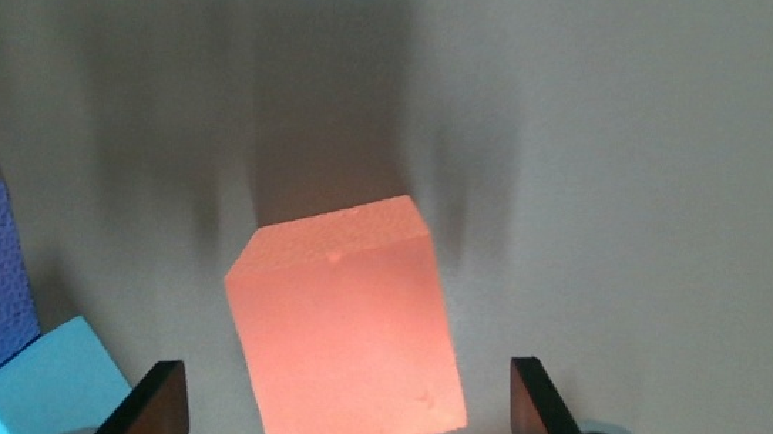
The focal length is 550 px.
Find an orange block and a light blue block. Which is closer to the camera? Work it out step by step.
Orange block: pixel (333, 292), depth ≈ 15.4 cm
Light blue block: pixel (61, 387), depth ≈ 18.2 cm
Depths: 15.4 < 18.2
Closer: orange block
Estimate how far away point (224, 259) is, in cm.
21.0
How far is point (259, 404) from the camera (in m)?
0.16
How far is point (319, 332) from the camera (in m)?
0.15
